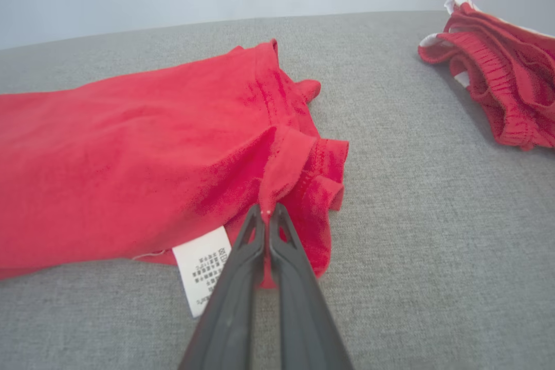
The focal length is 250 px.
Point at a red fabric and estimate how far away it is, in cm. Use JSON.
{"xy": [535, 72], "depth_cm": 14.8}
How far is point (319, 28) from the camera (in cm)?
27.6
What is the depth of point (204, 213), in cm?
12.1
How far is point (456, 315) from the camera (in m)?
0.118
